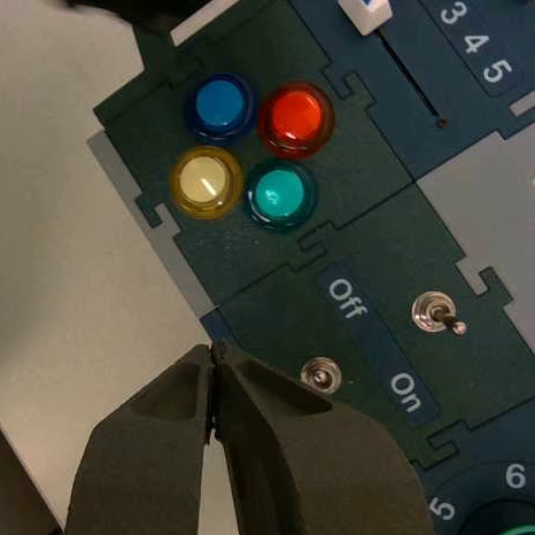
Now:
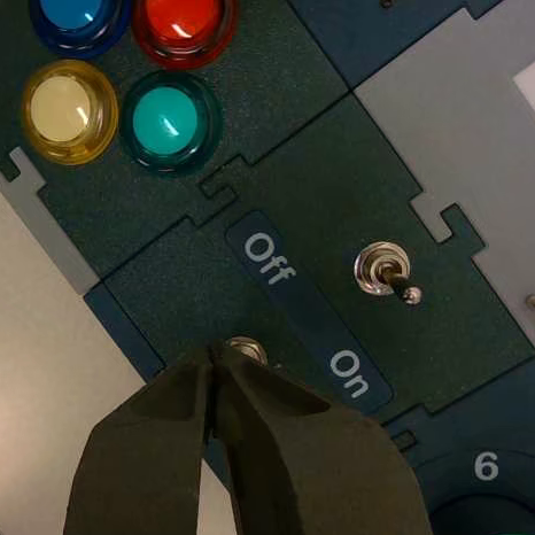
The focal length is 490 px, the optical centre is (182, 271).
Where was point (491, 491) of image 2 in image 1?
[520, 498]
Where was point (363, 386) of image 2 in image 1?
[416, 403]
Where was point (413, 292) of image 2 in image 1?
[460, 325]
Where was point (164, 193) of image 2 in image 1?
[271, 245]
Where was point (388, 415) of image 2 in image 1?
[436, 427]
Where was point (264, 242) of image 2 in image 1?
[344, 286]
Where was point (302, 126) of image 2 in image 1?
[377, 204]
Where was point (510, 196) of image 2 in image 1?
[531, 264]
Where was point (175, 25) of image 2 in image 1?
[290, 129]
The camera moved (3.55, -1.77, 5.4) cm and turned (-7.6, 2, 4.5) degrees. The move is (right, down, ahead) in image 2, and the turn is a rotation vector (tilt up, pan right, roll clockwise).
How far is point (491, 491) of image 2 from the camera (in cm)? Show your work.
In image 1: (520, 498)
Lens distortion: small
Corrected for the turn = (520, 498) rotated by (7.6, -2, -4.5) degrees = (494, 395)
Shift in y = 395 - 491 = -96 px
Pixels from centre = 395 - 271 = 124 px
Depth = (focal length · move down - pixels from centre · move ahead) / shift = (490 · (-1.77) - 124 · 5.4) / (-96) = (-867.3 - 669.6) / (-96) = -1536.9 / (-96) = 16.0 cm
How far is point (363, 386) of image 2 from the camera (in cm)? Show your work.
In image 1: (416, 403)
Lens distortion: small
Corrected for the turn = (416, 403) rotated by (7.6, -2, -4.5) degrees = (397, 317)
Shift in y = 317 - 386 = -69 px
Pixels from centre = 317 - 271 = 46 px
Depth = (focal length · move down - pixels from centre · move ahead) / shift = (490 · (-1.77) - 46 · 5.4) / (-69) = (-867.3 - 248.4) / (-69) = -1115.7 / (-69) = 16.2 cm
